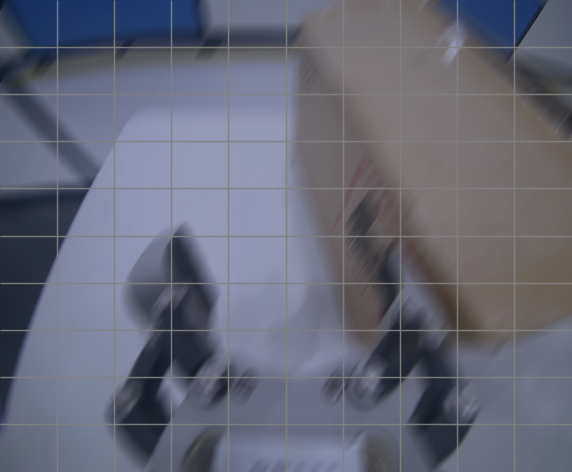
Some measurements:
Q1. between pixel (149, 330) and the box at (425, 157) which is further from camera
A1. box at (425, 157)

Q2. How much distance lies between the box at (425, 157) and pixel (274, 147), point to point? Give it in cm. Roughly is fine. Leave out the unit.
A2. 28

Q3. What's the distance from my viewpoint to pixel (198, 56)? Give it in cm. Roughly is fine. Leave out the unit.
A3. 162

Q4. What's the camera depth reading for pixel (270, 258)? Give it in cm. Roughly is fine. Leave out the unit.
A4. 26

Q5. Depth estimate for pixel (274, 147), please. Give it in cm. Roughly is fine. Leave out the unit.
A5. 35

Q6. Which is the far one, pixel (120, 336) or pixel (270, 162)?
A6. pixel (270, 162)

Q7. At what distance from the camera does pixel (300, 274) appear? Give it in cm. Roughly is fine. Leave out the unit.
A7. 26

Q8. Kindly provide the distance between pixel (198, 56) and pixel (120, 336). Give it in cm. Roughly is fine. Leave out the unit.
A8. 216

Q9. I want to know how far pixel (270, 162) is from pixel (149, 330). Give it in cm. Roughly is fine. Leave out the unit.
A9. 30

